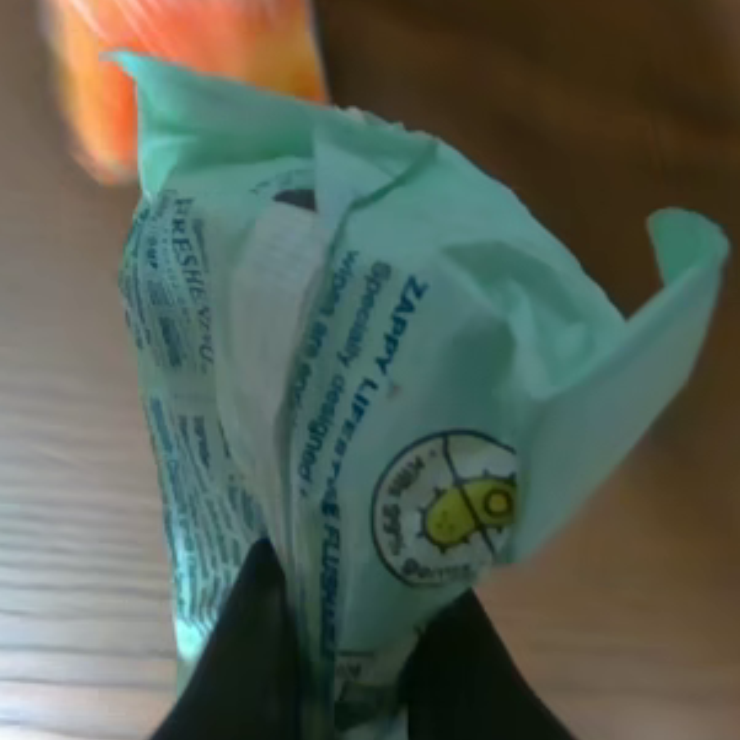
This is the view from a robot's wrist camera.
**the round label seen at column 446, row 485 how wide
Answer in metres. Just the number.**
0.012

